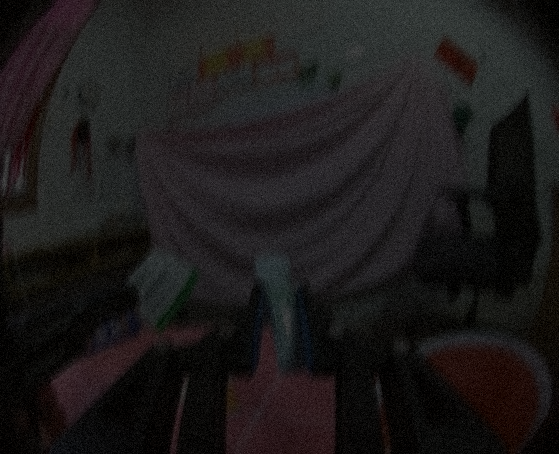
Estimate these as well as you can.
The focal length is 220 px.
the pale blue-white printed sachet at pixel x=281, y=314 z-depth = 11.1 cm
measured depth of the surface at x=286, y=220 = 102.1 cm
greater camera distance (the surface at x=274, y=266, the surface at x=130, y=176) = The surface at x=130, y=176
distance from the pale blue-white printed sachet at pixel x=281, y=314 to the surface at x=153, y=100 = 177.4 cm
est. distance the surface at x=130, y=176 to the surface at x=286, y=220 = 124.6 cm
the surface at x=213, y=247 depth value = 110.2 cm
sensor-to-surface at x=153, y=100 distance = 119.3 cm
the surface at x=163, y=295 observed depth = 14.4 cm
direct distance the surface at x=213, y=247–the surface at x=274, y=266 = 102.4 cm
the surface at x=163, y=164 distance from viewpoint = 112.3 cm
